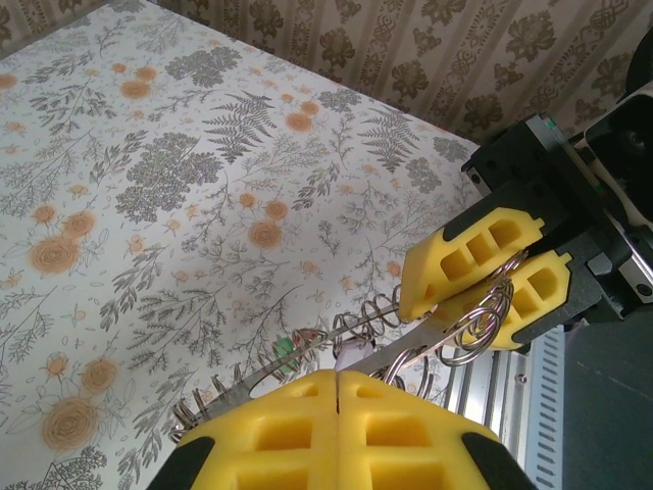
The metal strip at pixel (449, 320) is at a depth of 15.1 cm.
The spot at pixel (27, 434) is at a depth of 32.2 cm.
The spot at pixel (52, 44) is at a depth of 58.6 cm.
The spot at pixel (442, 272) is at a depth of 16.0 cm.
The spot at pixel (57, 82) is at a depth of 54.6 cm.
